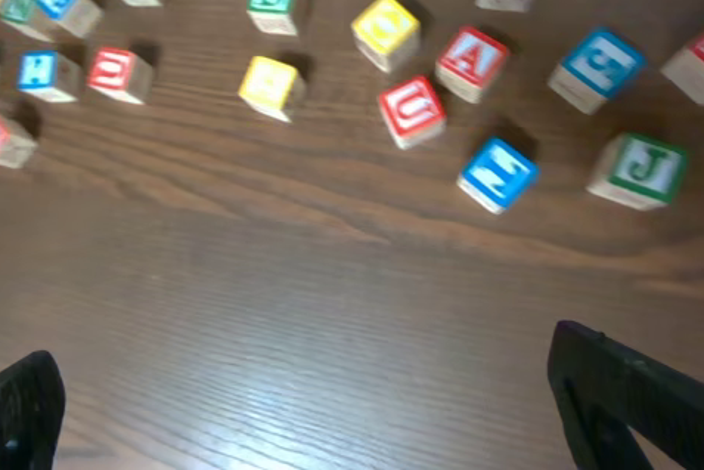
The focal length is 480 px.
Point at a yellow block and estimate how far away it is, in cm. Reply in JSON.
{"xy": [384, 25], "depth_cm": 29.7}
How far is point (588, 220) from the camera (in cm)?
28.1
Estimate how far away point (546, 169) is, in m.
0.29
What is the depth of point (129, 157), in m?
0.37
